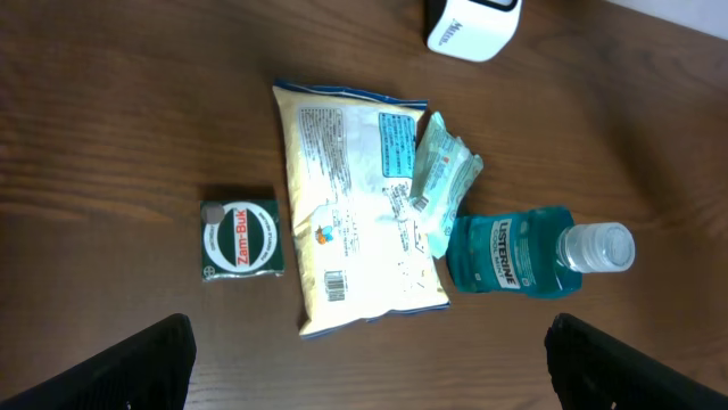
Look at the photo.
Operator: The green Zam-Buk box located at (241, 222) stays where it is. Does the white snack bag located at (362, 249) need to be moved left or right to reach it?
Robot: Left.
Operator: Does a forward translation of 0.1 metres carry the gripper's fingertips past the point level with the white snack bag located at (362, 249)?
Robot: No.
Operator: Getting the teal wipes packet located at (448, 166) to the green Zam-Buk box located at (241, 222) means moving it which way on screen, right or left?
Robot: Left.
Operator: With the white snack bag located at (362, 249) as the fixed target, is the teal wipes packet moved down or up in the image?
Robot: Down.
